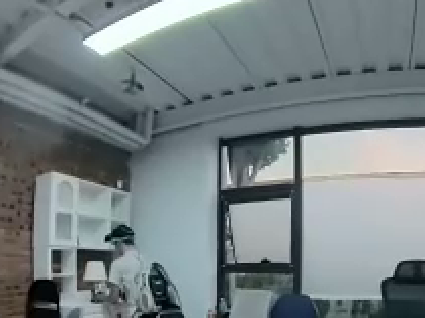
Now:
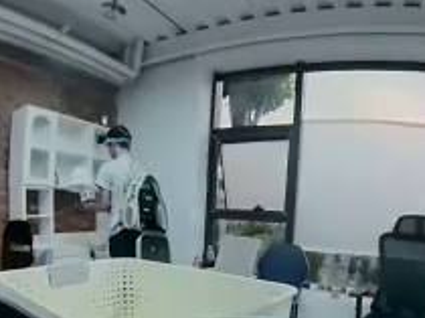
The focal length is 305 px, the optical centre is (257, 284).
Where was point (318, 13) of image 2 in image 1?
[312, 82]
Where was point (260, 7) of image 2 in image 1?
[259, 79]
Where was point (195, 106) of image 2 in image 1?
[203, 169]
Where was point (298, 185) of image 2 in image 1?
[302, 238]
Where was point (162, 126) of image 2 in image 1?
[173, 189]
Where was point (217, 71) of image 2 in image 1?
[222, 137]
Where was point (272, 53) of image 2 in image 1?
[271, 120]
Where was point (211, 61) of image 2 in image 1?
[216, 128]
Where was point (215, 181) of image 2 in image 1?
[224, 238]
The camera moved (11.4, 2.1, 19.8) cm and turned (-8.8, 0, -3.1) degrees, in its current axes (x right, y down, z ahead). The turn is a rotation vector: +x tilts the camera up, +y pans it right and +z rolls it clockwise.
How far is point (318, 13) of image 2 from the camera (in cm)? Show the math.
Match in image 1: (312, 82)
Lens distortion: too large to triangulate
Estimated depth ≈ 208.4 cm
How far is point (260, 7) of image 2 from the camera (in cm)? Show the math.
Match in image 1: (259, 79)
Lens distortion: too large to triangulate
Estimated depth ≈ 210.0 cm
